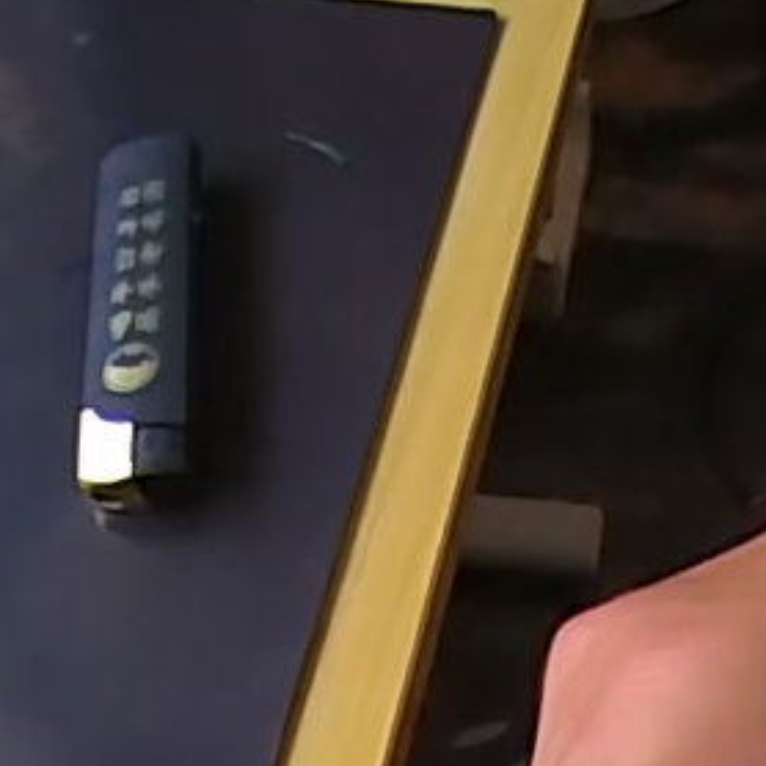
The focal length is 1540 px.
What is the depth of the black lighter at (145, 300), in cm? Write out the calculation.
Opposite edges: (154, 134), (128, 508)
Physical span ≈ 6.8 cm
Span in the image = √((154 − 128)² + (508 − 134)²) = 375 px
Distance from the camera = focal length × physical span / span in the image = 1540 × 6.8 / 375 = 27.9 cm
